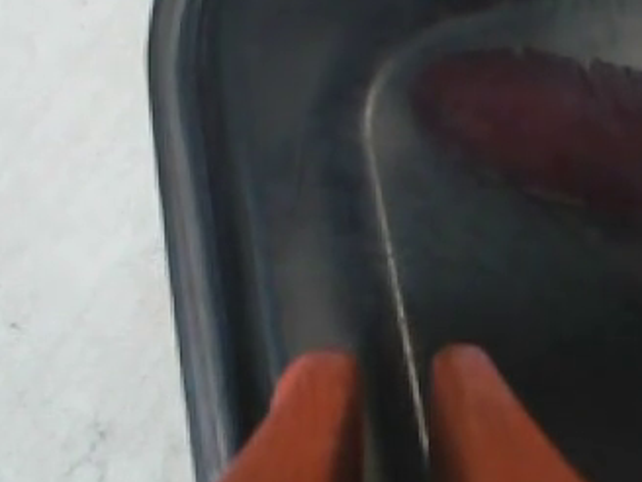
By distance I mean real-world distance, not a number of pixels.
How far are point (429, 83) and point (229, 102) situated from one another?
54 mm

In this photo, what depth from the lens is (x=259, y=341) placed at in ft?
0.470

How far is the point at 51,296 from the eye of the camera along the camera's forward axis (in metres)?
0.216

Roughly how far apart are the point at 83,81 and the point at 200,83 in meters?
0.083

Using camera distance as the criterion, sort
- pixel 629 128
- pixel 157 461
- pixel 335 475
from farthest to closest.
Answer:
pixel 157 461
pixel 629 128
pixel 335 475

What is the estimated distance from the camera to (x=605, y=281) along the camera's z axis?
0.179 m

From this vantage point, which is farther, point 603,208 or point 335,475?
point 603,208

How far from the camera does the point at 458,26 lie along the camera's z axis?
0.616 ft

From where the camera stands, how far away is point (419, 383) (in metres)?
0.187

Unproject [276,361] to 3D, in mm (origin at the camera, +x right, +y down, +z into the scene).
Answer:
(-6, 18, 146)

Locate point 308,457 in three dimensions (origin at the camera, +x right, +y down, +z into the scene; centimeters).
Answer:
(-0.1, 2.0, 9.1)

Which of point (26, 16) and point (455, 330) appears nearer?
point (455, 330)

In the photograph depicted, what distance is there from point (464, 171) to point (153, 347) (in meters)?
0.076

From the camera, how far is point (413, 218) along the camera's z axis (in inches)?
7.50

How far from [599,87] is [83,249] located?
0.376 ft

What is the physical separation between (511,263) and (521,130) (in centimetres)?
2.6

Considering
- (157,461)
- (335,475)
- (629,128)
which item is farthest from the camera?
(157,461)

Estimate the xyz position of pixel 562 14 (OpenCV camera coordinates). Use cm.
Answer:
(4.7, -4.4, 18.3)

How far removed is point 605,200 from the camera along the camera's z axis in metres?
0.179

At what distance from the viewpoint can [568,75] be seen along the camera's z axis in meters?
0.182

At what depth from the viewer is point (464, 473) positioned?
0.303 feet

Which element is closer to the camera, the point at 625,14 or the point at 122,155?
the point at 625,14
